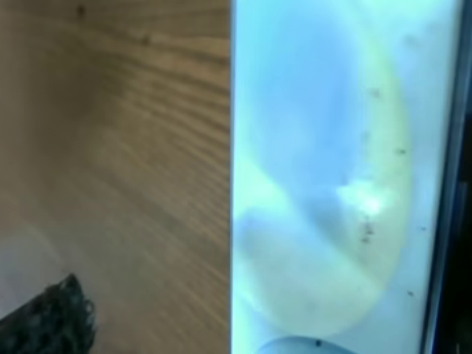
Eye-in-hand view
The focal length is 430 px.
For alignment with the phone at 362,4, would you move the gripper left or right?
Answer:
Right.
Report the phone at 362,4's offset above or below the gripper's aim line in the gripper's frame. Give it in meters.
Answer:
0.061 metres up.
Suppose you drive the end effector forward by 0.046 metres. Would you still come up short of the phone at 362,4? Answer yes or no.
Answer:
No.
